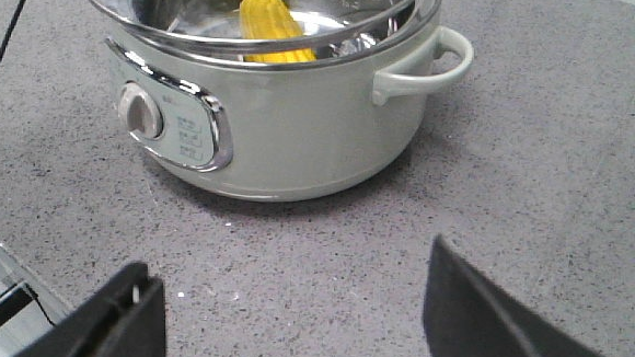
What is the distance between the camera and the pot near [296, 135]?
~33.5 centimetres.
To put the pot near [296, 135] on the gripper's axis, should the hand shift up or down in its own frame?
Down.
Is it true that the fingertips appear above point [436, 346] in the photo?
Yes.
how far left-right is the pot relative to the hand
Right: 0.5 centimetres.
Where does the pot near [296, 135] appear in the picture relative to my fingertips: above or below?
Above.
